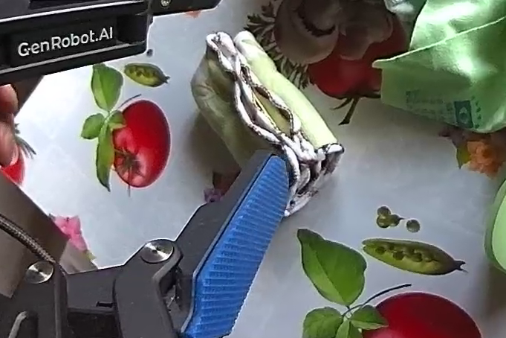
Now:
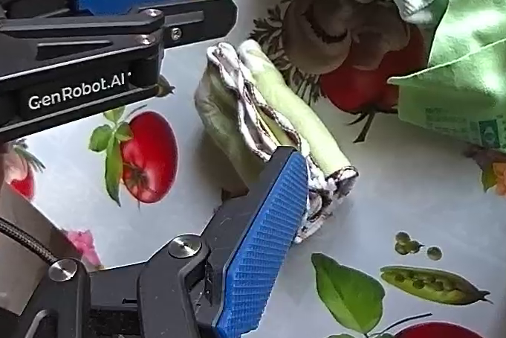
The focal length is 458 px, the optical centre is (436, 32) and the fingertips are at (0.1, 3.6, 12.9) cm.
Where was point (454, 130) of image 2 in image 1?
[431, 111]
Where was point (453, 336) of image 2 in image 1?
[431, 306]
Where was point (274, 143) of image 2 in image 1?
[268, 120]
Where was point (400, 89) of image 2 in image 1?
[383, 73]
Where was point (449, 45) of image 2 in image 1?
[428, 30]
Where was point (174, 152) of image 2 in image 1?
[167, 139]
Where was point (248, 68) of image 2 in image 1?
[244, 55]
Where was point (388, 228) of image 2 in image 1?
[370, 203]
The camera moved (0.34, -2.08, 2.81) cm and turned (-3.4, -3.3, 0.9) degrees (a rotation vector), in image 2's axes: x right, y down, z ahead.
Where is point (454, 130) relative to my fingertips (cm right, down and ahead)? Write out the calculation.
In image 1: (431, 111)
Lens distortion: small
Corrected for the turn = (431, 111) rotated by (3.4, 3.3, -0.9) degrees = (458, 83)
Shift in y = 83 - 130 = -47 px
Pixels from centre = 83 - 32 = 51 px
Depth = (focal length · move down - pixels from centre · move ahead) / shift = (458 · (-2.08) - 51 · 2.81) / (-47) = (-952.64 - 143.31) / (-47) = -1095.95 / (-47) = 23.3 cm
Right of the camera = (x - centre x) · depth / focal length = (454 - 436) · 23.3 / 458 = 0.9 cm
Down from the camera = (y - centre y) · depth / focal length = (130 - 32) · 23.3 / 458 = 5.0 cm
Offset = (right, down, depth) - fingertips = (0.9, 5.0, 23.3) - (0.1, 3.6, 12.9) = (0.8, 1.4, 10.4) cm
Between the fingers? no
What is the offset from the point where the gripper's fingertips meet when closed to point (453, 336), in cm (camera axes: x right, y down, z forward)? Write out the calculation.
In image 1: (431, 306)
Lens distortion: too large to triangulate
Depth by eye ≈ 20.1 cm
Right of the camera ≈ 0.9 cm
Down from the camera ≈ 15.8 cm
Offset = (right, down, depth) - fingertips = (0.9, 15.8, 20.1) - (0.1, 3.6, 12.9) = (0.8, 12.2, 7.2) cm
Between the fingers? no
